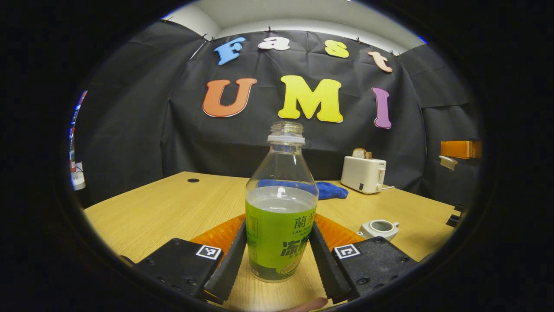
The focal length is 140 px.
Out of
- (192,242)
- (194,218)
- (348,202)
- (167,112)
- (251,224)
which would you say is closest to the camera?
(192,242)

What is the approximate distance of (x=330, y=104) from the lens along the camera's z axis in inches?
24.57

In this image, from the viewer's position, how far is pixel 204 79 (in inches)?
23.90

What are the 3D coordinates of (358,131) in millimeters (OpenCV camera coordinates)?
(432, -155, 624)

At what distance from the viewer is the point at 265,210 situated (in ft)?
0.301

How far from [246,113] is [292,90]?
265 millimetres

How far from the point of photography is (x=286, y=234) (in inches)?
3.58

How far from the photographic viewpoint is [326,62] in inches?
24.17

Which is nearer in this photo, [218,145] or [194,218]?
[194,218]

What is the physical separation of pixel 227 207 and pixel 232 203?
1.11 inches

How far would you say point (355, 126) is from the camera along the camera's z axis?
62.3cm

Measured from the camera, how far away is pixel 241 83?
62.1cm

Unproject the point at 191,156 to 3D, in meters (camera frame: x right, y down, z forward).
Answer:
(-0.449, -0.007, 0.626)

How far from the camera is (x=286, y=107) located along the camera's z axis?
616 millimetres

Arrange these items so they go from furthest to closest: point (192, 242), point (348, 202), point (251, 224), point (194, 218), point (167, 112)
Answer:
point (167, 112) → point (348, 202) → point (194, 218) → point (251, 224) → point (192, 242)

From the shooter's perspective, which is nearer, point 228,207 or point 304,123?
point 228,207

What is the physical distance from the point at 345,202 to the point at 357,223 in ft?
0.472

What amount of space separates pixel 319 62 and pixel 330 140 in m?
0.565

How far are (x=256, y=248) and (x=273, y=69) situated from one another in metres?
0.829

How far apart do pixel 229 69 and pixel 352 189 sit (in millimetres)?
983

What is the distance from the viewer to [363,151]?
1.716ft

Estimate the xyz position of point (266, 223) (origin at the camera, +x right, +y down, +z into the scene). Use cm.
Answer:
(-0.8, 5.6, 9.2)

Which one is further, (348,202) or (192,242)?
(348,202)
